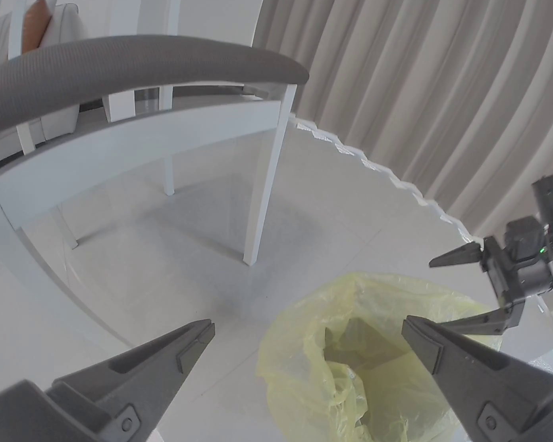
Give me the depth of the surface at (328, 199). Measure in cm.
about 83.4cm
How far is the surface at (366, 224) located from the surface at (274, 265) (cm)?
about 43.2cm
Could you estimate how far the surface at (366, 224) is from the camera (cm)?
about 76.1cm
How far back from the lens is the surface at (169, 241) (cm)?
about 53.1cm
